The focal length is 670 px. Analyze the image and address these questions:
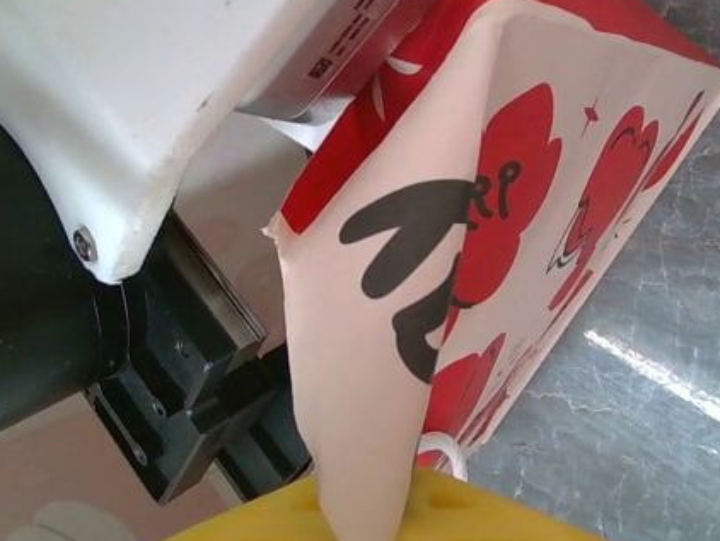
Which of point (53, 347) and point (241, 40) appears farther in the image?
point (53, 347)

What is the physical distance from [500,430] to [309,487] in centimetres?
28.3

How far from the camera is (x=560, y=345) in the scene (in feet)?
1.039

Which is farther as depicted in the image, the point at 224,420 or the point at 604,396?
the point at 604,396

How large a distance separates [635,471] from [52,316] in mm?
283

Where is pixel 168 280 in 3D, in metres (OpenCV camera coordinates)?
(-0.032, 0.002, 0.111)

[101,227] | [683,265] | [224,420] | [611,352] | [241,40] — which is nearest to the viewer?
[241,40]

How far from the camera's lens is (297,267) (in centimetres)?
7.8

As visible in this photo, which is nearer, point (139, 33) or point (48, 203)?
point (139, 33)

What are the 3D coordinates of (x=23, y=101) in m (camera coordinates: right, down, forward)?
(-0.049, -0.025, 0.098)

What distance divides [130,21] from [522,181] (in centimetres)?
6.6

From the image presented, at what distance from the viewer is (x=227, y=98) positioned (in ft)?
0.253

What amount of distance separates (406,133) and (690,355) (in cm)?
25.4

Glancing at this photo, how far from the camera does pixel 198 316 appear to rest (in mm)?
110

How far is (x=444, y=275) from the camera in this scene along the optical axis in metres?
0.076

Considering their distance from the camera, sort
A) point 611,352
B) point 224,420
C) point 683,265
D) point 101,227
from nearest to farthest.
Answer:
1. point 101,227
2. point 224,420
3. point 683,265
4. point 611,352

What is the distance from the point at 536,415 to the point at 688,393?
0.244 ft

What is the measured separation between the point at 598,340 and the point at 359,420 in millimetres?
252

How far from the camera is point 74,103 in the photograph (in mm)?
88

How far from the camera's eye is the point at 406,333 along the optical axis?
77 millimetres

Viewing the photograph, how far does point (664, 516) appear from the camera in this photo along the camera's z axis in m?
0.306

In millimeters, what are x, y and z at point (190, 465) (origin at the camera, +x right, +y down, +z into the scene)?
(-32, 37, 130)

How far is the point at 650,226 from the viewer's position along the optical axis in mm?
279
